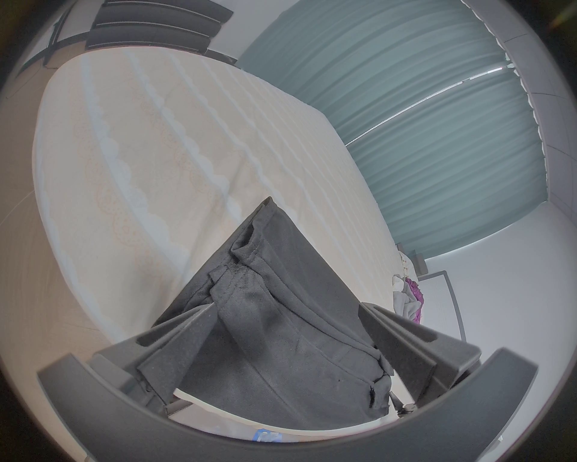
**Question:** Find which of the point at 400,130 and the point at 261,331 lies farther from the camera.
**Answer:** point at 400,130

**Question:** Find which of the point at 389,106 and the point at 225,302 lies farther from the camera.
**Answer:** point at 389,106

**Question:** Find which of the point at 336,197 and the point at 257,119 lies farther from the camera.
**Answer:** point at 336,197

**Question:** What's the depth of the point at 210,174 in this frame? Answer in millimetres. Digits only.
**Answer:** 148

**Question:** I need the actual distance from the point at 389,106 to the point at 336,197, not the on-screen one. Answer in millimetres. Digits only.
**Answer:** 1468

